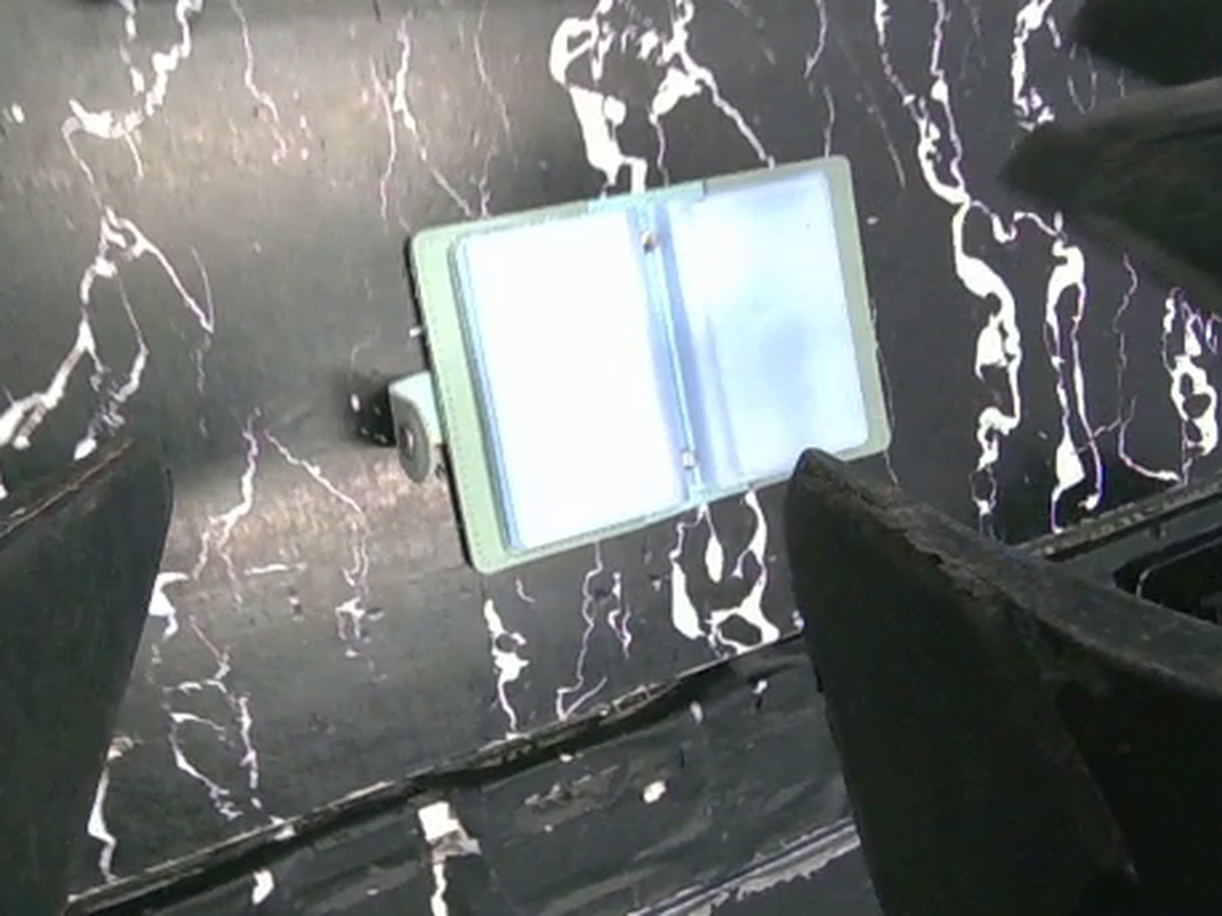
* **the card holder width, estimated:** 104 millimeters
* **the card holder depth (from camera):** 332 millimeters
